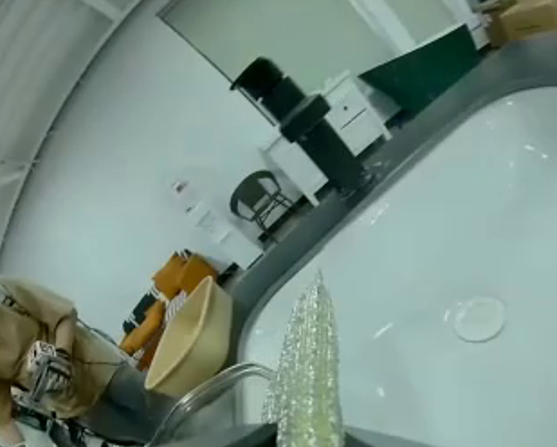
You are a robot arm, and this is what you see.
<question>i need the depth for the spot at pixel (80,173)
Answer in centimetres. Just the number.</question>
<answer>284.2</answer>
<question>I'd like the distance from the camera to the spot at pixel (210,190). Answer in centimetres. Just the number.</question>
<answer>303.7</answer>
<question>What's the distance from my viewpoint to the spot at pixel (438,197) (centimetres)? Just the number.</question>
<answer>28.8</answer>
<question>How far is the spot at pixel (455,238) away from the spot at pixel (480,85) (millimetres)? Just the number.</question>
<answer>228</answer>
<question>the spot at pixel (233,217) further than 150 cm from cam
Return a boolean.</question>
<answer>True</answer>
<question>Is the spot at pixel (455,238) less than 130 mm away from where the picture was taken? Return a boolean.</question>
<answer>False</answer>
